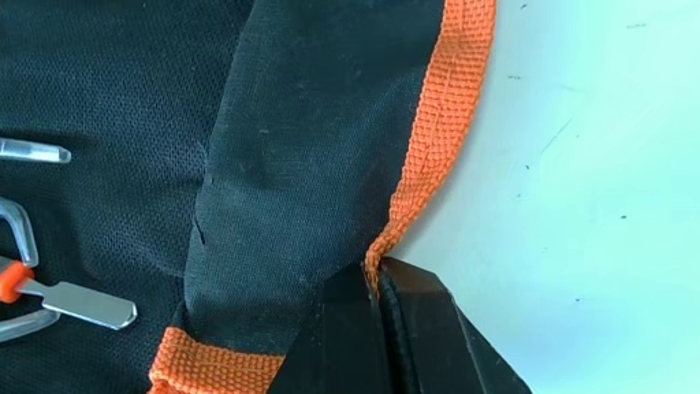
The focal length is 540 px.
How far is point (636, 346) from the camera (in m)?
0.090
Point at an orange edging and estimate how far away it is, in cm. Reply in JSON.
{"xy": [455, 69], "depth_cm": 10.0}
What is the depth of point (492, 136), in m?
0.105
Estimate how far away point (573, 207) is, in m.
0.098
